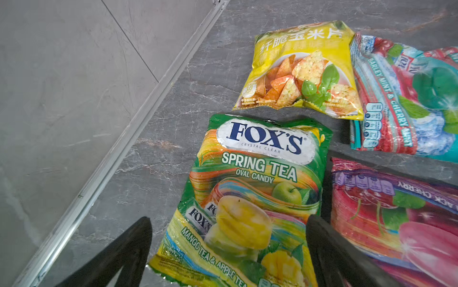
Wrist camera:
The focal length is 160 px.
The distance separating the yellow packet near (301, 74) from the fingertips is 15 cm.
